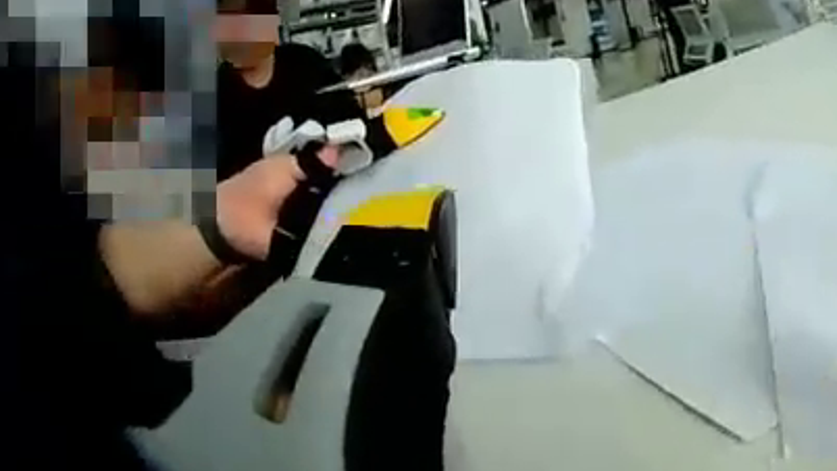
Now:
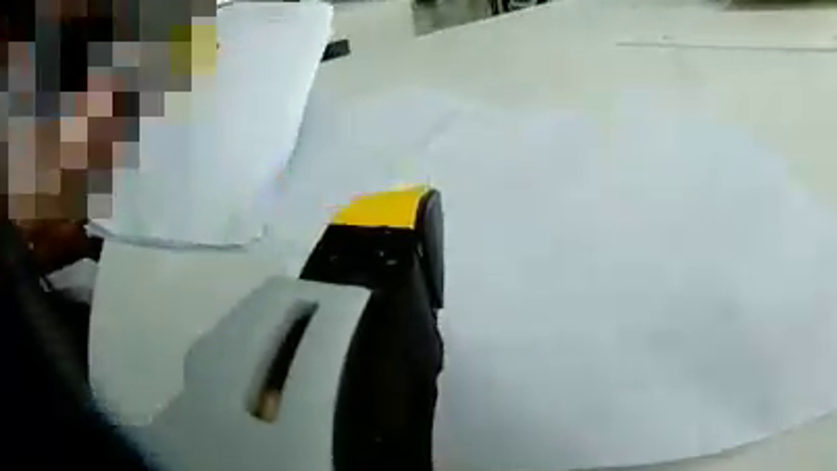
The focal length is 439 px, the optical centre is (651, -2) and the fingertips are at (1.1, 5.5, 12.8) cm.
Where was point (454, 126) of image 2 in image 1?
[770, 173]
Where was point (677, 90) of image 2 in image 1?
out of view
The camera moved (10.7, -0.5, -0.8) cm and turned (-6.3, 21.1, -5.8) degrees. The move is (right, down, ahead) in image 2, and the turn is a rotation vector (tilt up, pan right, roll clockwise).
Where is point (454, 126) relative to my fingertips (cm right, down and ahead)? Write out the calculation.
Match in image 1: (770, 173)
Lens distortion: too large to triangulate
Estimated depth ≈ 30.4 cm
Right of the camera ≈ -15.1 cm
Down from the camera ≈ 9.8 cm
Offset = (right, down, depth) − fingertips = (-15.1, 9.8, 30.4) − (1.1, 5.5, 12.8) = (-16.2, 4.3, 17.6) cm
Would the fingertips close on that exact spot? no
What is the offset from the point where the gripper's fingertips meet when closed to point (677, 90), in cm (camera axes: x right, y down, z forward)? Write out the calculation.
Match in image 1: out of view, so can't triangulate
Estimated depth ≈ 34.2 cm
Right of the camera ≈ 2.1 cm
Down from the camera ≈ 7.3 cm
Offset = (right, down, depth) − fingertips = (2.1, 7.3, 34.2) − (1.1, 5.5, 12.8) = (1.0, 1.8, 21.4) cm
Would the fingertips close on that exact spot? no
